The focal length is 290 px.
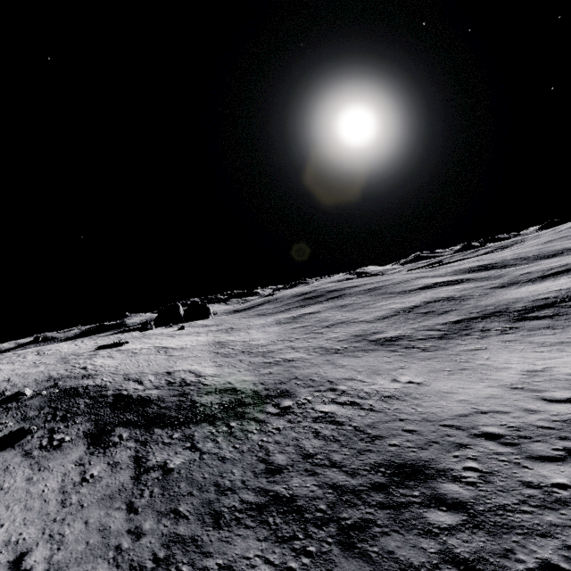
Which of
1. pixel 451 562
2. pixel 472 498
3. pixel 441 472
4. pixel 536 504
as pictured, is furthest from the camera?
pixel 441 472

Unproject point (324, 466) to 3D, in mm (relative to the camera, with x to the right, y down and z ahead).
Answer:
(1909, 8889, 14047)

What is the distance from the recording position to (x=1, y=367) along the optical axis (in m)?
39.3

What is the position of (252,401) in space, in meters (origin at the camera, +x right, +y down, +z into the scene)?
(-2.75, 9.51, 23.50)

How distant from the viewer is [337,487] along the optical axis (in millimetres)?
12477

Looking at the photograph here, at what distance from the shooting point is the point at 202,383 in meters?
29.4

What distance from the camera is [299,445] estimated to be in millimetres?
16172

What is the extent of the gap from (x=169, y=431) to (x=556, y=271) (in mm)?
59684

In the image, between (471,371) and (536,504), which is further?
(471,371)

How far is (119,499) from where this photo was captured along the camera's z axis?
49.6ft

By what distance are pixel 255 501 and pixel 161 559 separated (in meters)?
4.03

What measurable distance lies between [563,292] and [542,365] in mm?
20667

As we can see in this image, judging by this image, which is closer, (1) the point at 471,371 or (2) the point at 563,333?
(1) the point at 471,371

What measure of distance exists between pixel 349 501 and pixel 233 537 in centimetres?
483

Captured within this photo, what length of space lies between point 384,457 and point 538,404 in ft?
27.7

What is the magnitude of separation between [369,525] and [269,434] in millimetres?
8783

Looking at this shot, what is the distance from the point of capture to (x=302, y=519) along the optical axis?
11.3 meters

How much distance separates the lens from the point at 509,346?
23.0 m

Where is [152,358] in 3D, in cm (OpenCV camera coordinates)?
(-1864, 1016, 3991)

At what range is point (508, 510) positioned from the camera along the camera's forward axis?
942 centimetres

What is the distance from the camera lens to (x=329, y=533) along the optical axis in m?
10.5

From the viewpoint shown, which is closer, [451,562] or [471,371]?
[451,562]

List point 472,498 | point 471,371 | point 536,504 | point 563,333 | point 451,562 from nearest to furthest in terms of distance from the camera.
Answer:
1. point 451,562
2. point 536,504
3. point 472,498
4. point 471,371
5. point 563,333
